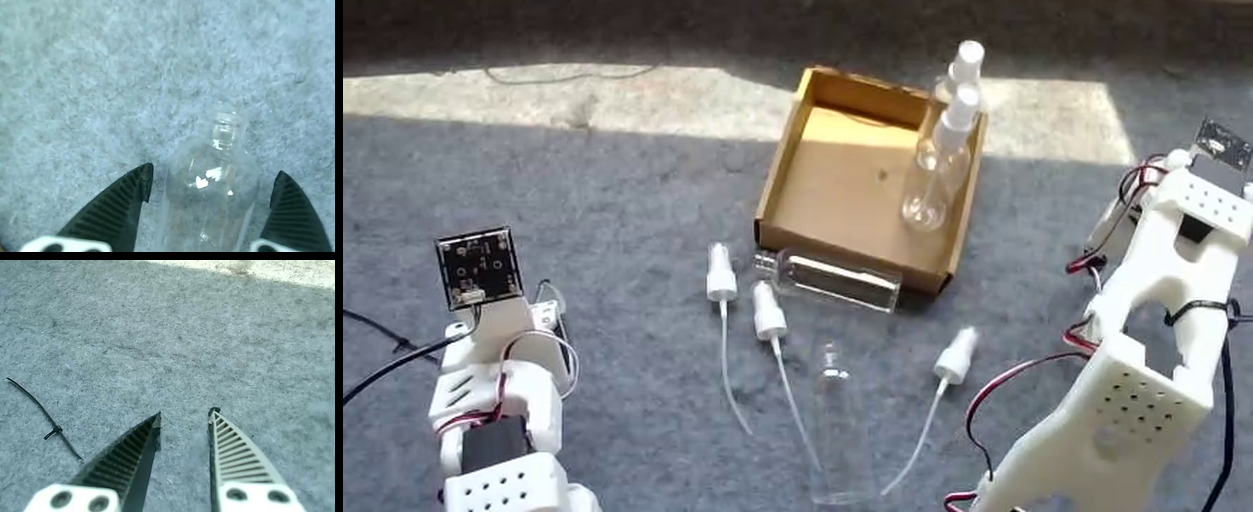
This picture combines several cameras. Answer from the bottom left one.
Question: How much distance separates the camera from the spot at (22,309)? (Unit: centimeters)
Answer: The spot at (22,309) lies at roughly 25.2 cm from the camera.

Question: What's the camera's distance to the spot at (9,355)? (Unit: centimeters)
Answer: The spot at (9,355) sits 22.6 cm from the camera.

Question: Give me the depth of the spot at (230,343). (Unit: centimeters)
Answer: The camera is separated from the spot at (230,343) by 20.0 cm.

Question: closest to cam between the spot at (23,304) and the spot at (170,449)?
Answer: Weighing the spot at (23,304) against the spot at (170,449) for camera distance, the nearer is the spot at (170,449).

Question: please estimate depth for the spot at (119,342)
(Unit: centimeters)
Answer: From the lens, the spot at (119,342) is about 21.6 cm away.

